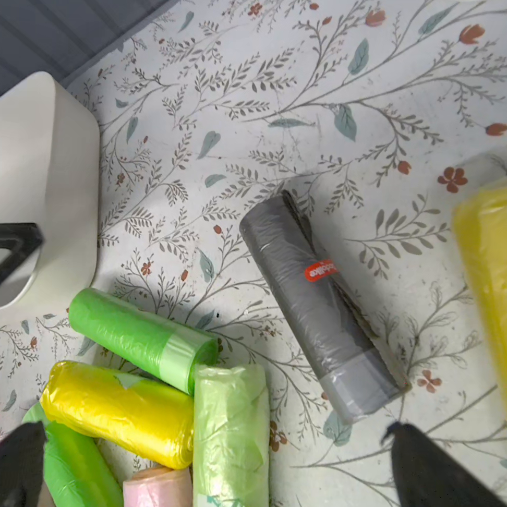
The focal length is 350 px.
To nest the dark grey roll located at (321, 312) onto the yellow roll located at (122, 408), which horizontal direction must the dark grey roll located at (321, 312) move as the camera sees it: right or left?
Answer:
left
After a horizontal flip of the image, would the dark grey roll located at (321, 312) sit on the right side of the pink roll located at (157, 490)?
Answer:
no
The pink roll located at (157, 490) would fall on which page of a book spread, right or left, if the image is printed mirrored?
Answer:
right
